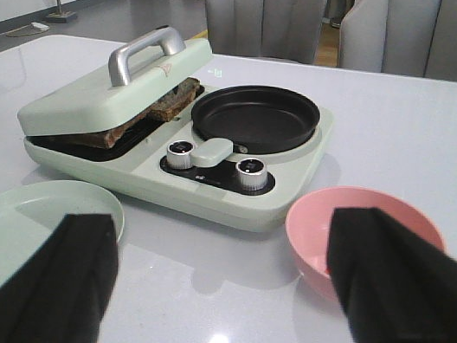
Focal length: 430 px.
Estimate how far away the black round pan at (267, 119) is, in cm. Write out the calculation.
Actual size: about 15.6 cm
Edge pixels: (192, 119), (318, 119)
Apparent size = 318 - 192 = 126 px
Distance from the camera = focal length * actual size / apparent size = 430 * 15.6 / 126 = 53.2 cm
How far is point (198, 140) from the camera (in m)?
0.521
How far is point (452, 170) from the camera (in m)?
0.558
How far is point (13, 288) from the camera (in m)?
0.072
